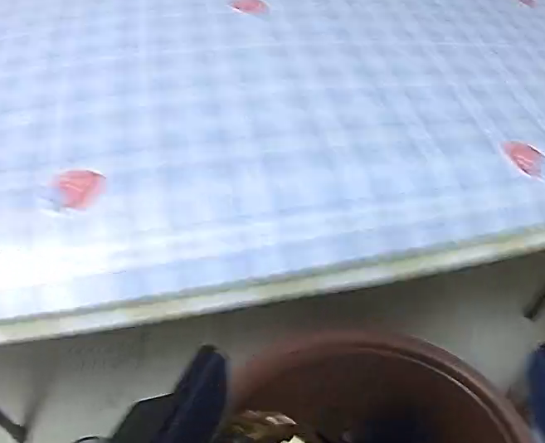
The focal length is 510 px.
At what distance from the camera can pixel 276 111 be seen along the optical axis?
290 mm

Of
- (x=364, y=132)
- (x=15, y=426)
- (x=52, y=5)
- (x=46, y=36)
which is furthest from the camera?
(x=15, y=426)

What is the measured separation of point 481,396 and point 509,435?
0.039 meters

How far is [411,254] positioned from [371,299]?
0.547 meters

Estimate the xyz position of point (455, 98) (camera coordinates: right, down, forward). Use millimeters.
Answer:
(120, -83, 317)

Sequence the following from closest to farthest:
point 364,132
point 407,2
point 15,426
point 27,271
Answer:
point 27,271, point 364,132, point 407,2, point 15,426

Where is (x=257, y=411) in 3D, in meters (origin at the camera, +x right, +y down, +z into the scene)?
(-0.018, 0.166, 0.429)

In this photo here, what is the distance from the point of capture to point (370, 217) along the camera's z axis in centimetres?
25.3

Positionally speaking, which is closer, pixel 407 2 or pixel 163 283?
pixel 163 283

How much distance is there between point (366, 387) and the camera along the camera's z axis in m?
0.431

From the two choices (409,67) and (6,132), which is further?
(409,67)

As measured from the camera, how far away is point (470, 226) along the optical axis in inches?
10.28

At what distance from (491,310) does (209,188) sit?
68.2 centimetres

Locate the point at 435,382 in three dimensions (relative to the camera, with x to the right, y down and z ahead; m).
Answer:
(0.126, 0.130, 0.379)

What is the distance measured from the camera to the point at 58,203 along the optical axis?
0.236m

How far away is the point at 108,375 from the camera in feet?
2.242

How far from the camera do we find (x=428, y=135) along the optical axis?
289 millimetres

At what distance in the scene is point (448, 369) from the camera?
1.188 ft

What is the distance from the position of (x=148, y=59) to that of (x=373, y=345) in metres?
0.261

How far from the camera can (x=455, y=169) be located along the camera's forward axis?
0.894ft

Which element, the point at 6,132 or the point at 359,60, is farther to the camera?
the point at 359,60

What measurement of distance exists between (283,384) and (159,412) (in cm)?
32.9

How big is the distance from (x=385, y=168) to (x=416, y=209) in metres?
0.028
